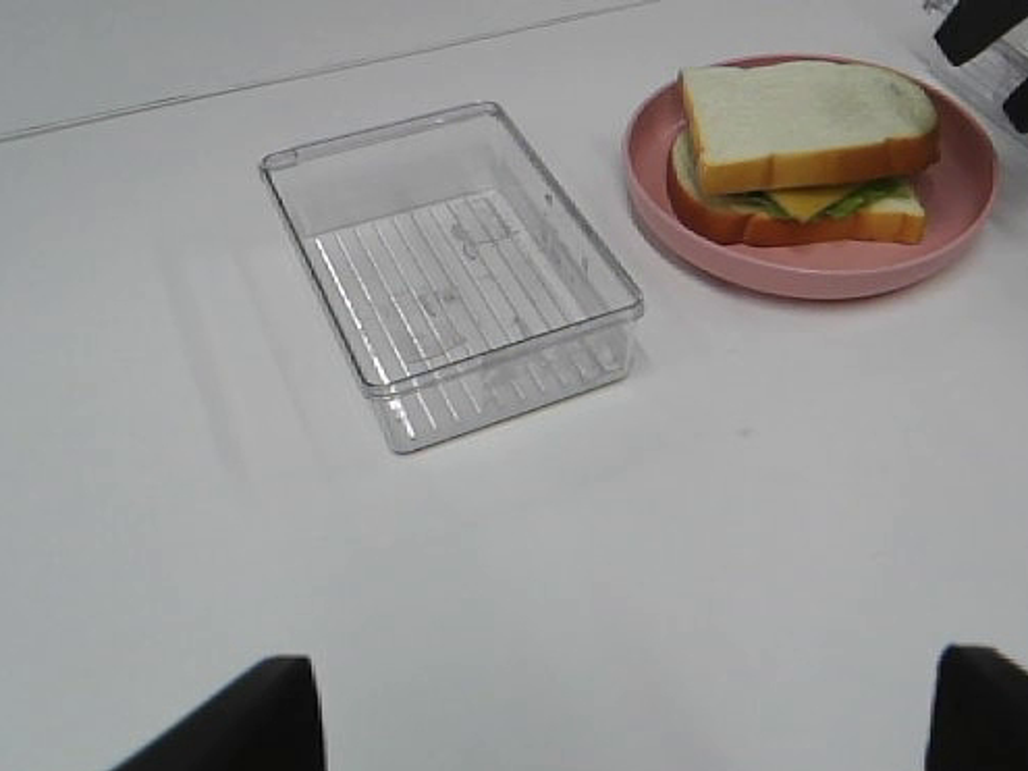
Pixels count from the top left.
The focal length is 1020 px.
Does the width of the sandwich exceed 30cm?
1) Yes
2) No
2) No
Measure the sandwich @ (x=804, y=150) to the plate @ (x=956, y=188), straight line.
1) 15.2cm
2) 10.8cm
3) 21.4cm
4) 30.1cm
2) 10.8cm
